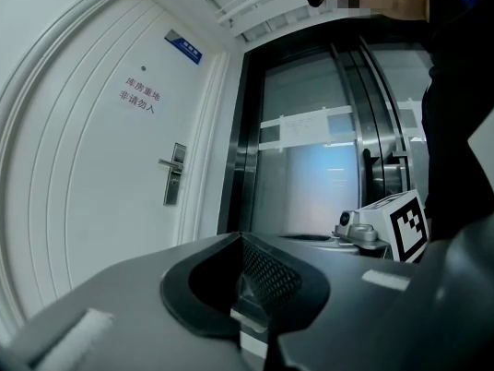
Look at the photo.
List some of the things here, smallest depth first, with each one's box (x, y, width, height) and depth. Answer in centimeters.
1. white paper sign: [105, 64, 60, 55]; 50.0 cm
2. black framed glass door: [219, 24, 196, 210]; 78.3 cm
3. white paper sign: [280, 109, 50, 39]; 83.1 cm

